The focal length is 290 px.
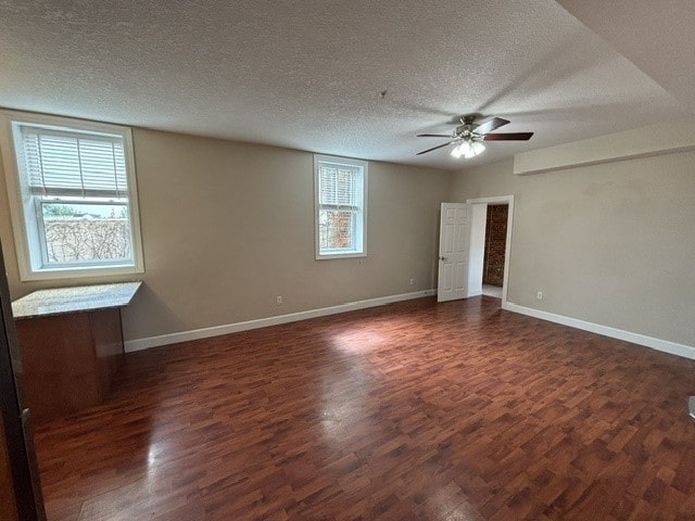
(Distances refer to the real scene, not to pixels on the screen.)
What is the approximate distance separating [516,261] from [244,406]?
4633 millimetres

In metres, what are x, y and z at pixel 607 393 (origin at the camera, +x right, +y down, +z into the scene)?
(2.31, 1.18, 2.55)

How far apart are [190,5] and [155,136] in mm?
2319

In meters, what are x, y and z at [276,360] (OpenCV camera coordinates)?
(-0.78, 1.10, 3.15)

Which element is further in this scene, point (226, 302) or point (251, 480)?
point (226, 302)

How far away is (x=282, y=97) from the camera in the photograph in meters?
2.47

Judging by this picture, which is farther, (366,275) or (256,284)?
(366,275)

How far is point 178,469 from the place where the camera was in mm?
1749

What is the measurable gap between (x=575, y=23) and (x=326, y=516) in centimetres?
294

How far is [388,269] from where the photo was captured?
212 inches

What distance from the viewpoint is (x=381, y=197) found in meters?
5.11

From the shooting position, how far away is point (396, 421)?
2.18 m

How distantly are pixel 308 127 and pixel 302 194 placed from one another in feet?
4.07

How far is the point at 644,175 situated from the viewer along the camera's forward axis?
3.46 m

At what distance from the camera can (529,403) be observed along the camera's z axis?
2.40 meters

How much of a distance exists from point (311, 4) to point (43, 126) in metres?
3.11

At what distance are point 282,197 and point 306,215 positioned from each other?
45 cm

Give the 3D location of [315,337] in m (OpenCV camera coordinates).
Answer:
(-0.43, 1.02, 3.81)

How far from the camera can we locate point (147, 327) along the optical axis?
11.3ft

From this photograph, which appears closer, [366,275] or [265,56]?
[265,56]

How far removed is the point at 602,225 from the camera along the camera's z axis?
12.6 feet

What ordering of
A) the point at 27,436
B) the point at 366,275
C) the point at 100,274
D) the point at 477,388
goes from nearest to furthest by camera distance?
the point at 27,436
the point at 477,388
the point at 100,274
the point at 366,275

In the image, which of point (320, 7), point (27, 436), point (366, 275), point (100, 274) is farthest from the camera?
point (366, 275)
